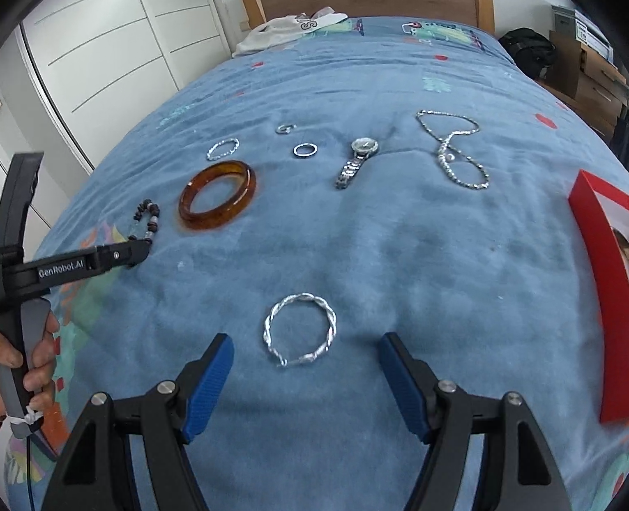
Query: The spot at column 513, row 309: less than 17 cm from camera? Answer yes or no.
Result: Yes
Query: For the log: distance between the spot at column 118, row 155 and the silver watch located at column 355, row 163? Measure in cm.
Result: ~54.9 cm
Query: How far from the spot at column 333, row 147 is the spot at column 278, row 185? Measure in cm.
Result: ~6.5 cm
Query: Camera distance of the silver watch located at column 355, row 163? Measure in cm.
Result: ~19.5 cm
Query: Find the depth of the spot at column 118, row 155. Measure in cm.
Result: ~41.4 cm
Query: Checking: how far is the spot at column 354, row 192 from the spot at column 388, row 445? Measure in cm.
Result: ~15.6 cm
